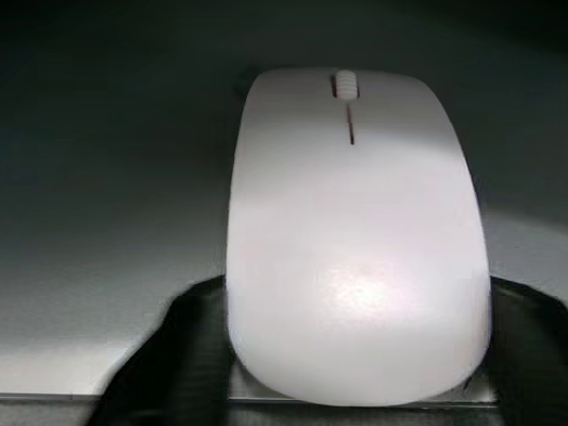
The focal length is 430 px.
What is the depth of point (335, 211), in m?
0.08
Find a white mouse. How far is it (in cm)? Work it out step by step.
Position in the image: (357, 271)
Edges: (228, 237), (482, 237)
Span in pixels = 482 - 228 = 254 px
Actual span: about 4.7 cm
Depth = focal length * actual span / span in pixels = 430 * 4.7 / 254 = 8.0 cm
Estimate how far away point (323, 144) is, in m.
0.09
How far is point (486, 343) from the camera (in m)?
0.08
